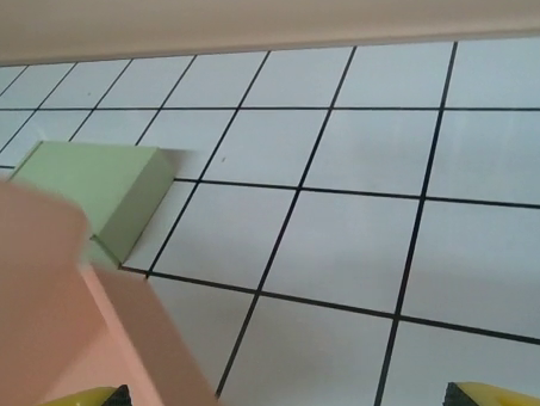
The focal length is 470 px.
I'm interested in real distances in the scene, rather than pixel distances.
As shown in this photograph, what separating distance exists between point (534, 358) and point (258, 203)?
0.23 m

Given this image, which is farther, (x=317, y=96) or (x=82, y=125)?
(x=82, y=125)

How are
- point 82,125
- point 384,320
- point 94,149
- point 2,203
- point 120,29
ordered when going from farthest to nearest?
point 120,29 → point 82,125 → point 94,149 → point 384,320 → point 2,203

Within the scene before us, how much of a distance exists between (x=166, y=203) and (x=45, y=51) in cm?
46.0

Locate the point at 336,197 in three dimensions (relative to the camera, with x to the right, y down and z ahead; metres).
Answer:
(0.053, -0.004, 0.376)

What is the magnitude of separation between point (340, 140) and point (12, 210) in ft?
0.96

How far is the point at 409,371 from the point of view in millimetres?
271

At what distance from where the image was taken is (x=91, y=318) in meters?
0.24

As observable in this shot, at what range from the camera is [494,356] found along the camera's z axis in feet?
0.86

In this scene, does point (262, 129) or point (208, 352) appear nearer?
point (208, 352)

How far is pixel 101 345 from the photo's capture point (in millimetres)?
248

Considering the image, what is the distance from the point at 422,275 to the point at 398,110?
17.0 cm

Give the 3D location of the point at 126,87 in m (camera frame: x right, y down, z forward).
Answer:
(-0.174, -0.140, 0.587)

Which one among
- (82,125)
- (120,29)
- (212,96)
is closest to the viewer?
(212,96)

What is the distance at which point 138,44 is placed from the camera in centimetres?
66.2

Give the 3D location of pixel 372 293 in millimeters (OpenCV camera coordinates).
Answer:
(69, 61, 313)

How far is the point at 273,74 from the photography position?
20.18 inches

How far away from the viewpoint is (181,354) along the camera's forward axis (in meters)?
0.21

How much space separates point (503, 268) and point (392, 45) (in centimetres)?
27.3

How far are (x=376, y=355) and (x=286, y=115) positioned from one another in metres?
0.26

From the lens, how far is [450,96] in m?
0.41

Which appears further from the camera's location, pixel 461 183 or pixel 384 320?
pixel 461 183

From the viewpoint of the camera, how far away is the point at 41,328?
0.733 ft
